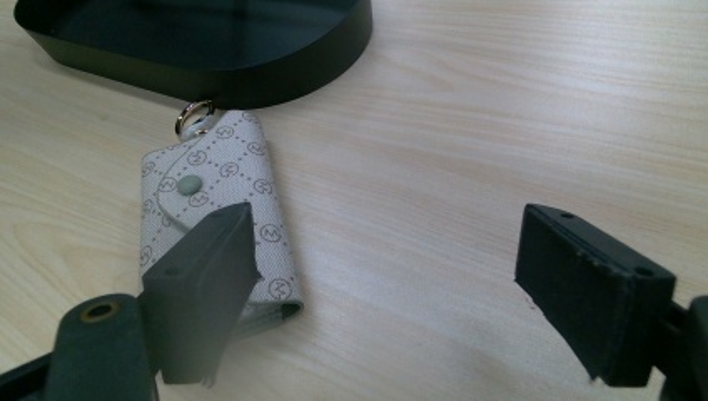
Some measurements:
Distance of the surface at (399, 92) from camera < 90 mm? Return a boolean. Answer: False
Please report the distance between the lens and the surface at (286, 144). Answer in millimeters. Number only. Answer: 200
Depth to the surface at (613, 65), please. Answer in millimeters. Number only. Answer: 199
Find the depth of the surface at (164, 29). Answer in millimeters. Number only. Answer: 284
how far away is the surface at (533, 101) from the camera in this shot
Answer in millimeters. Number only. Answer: 193
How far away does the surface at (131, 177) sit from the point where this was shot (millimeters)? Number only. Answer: 202
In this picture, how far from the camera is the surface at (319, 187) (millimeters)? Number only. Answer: 181
